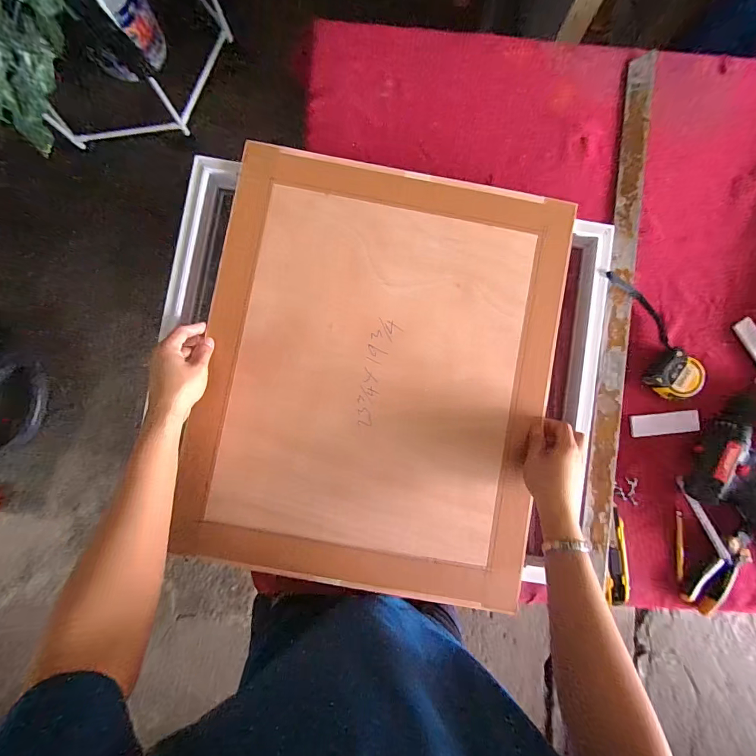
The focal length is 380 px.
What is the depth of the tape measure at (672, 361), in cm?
59.4
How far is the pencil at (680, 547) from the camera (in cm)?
59.6
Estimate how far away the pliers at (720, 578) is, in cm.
58.6
